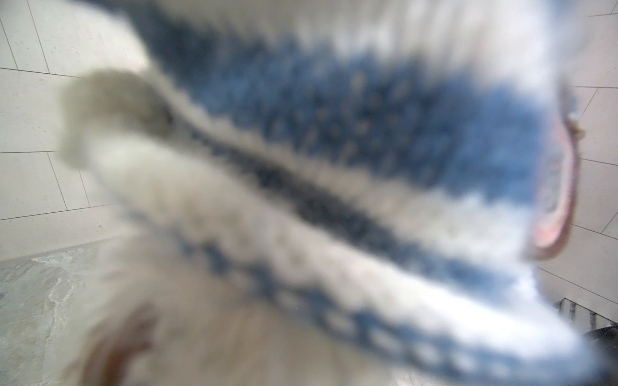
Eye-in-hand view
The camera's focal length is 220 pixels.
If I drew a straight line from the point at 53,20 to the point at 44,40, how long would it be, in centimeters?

Straight-line distance, the point at 53,20 to the point at 44,40: 3.7 centimeters.

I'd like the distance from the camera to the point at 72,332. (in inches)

In this image, the depth of the point at 72,332 is roughly 12.9 inches.

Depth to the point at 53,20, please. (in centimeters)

The camera is separated from the point at 53,20 by 37.8 centimeters.

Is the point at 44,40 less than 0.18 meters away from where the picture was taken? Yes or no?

No.

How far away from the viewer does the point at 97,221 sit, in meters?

From the lens, the point at 97,221 is about 0.522 meters away.

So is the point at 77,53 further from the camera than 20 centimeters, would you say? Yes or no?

Yes.

